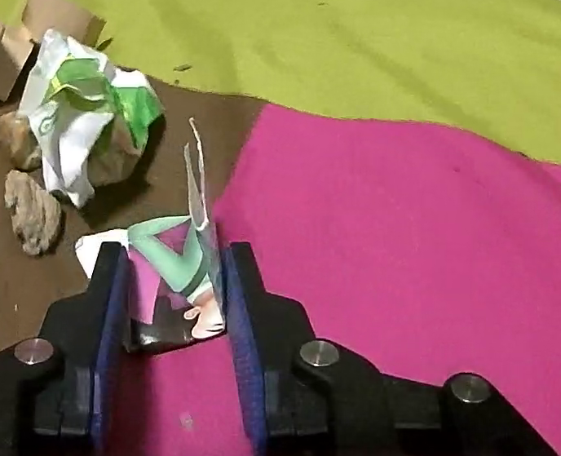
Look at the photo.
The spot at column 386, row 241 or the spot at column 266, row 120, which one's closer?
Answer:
spot at column 386, row 241
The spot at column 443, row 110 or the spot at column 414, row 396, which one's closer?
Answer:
spot at column 414, row 396
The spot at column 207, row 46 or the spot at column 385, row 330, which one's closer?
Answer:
spot at column 385, row 330
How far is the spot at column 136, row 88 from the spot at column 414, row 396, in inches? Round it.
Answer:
5
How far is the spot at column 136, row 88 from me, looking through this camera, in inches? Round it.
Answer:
6
